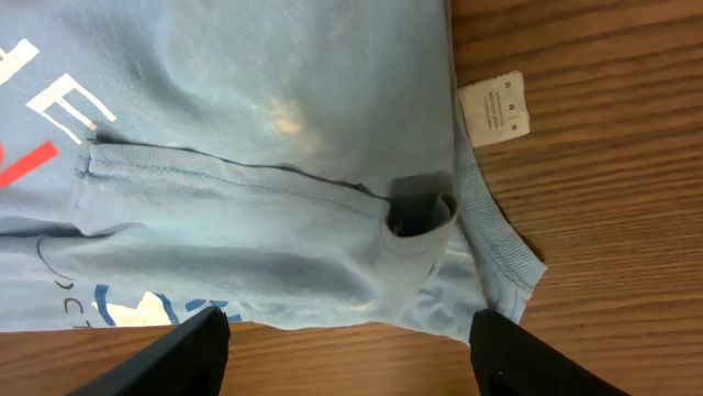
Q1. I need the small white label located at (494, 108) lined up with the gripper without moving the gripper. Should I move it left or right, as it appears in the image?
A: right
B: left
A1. B

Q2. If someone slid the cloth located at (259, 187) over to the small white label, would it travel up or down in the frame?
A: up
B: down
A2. A

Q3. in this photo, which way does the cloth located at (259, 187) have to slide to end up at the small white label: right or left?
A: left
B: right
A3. B

